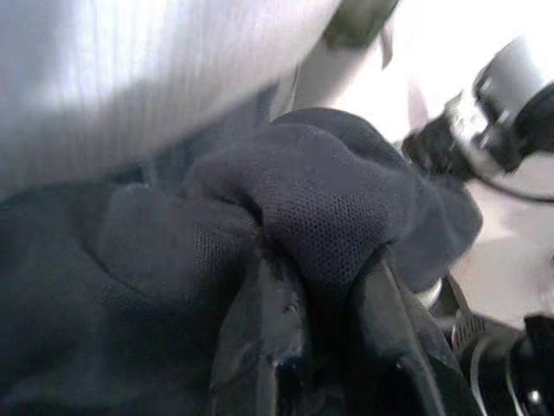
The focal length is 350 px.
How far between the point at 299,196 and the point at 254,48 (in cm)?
17.2

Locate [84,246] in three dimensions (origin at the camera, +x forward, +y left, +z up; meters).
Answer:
(0.114, 0.063, -0.013)

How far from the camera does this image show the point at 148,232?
0.106 m

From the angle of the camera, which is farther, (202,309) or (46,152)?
(46,152)

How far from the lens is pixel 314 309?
2.91 inches

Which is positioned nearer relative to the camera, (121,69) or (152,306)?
(152,306)

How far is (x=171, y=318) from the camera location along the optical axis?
0.099 meters

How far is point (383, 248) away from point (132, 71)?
5.51 inches

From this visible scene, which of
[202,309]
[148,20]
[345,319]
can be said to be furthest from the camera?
[148,20]

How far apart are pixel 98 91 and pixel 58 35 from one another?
0.028 m

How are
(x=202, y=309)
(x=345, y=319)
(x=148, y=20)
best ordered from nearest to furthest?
(x=345, y=319)
(x=202, y=309)
(x=148, y=20)

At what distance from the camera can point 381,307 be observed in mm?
63

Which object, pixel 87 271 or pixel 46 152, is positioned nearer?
pixel 87 271

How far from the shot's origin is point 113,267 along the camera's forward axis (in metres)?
0.105

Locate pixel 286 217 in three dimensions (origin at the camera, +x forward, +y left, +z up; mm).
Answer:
(72, -1, -2)

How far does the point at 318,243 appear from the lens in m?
0.067

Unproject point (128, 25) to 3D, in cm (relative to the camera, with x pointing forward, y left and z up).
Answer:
(14.2, 6.1, 7.3)

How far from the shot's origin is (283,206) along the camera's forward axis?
0.074m

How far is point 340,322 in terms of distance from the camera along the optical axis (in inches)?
2.83

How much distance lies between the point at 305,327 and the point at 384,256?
2.2 centimetres

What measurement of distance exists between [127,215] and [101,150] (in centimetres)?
9.0

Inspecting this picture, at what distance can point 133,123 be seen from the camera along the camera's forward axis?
0.605 ft
